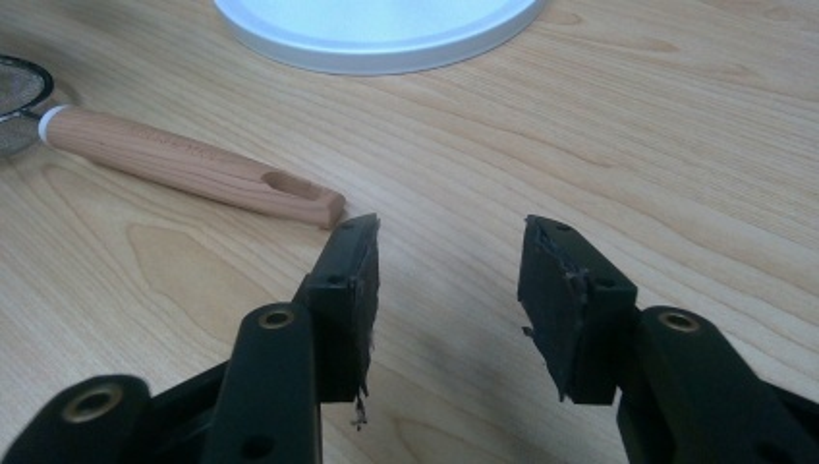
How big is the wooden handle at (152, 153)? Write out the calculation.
Real span ≈ 12.1 cm
Endpoints: (43, 119), (340, 213)
Span in pixels = √((340 - 43)² + (213 - 119)²) = 312 px
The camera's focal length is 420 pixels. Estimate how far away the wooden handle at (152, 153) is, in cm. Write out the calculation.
Distance from the camera = focal length · real span / span in pixels = 420 · 12.1 / 312 = 16.3 cm
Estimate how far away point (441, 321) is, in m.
0.14
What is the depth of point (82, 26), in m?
0.24
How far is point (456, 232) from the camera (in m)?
0.16
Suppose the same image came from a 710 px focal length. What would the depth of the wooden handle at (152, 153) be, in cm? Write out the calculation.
Distance from the camera = focal length · real span / span in pixels = 710 · 12.1 / 312 = 27.5 cm
